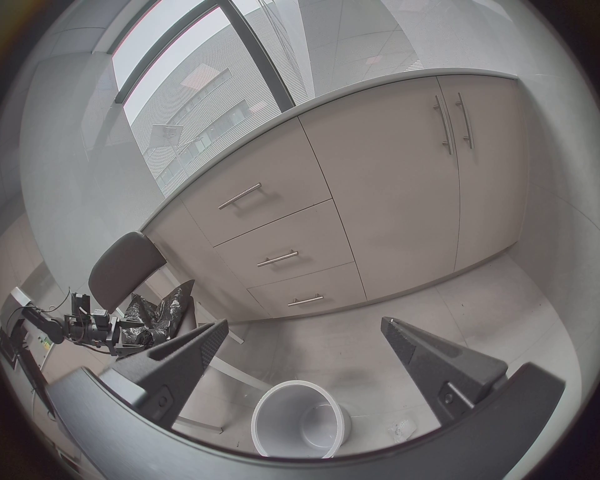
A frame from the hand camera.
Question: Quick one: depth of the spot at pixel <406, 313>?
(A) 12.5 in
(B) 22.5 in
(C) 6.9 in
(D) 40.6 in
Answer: B

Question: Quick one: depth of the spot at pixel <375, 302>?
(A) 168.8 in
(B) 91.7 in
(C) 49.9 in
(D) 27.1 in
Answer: D

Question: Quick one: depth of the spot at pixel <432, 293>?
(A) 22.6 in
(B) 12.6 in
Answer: A

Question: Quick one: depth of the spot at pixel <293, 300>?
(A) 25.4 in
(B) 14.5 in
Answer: A

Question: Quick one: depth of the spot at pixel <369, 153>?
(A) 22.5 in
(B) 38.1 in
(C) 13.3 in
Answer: C

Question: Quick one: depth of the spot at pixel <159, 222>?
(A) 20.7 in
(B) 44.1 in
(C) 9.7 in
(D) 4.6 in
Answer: A

